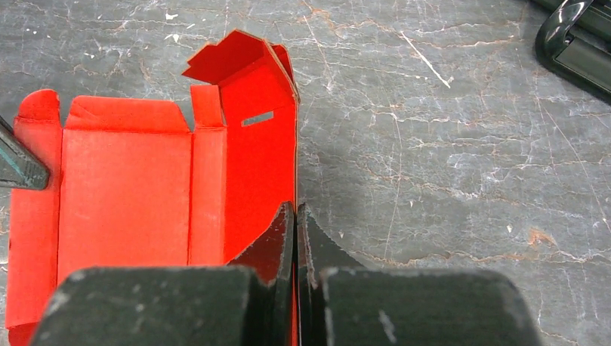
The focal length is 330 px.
1. is pixel <236, 41> nearer to camera compared to the box at pixel <124, 194>
[A] Yes
[B] No
A
2. From where this photo was taken, how far away is pixel <223, 149>?
[A] 39.8 cm
[B] 19.6 cm
B
3. If you measured straight from pixel <272, 39> to the box at pixel <124, 194> with a ruler, what would you get?
[A] 37.8 cm
[B] 17.9 cm
[C] 79.8 cm
B
4. Pick the farther one: pixel <258, 167> or pixel <272, 39>.
[A] pixel <258, 167>
[B] pixel <272, 39>
B
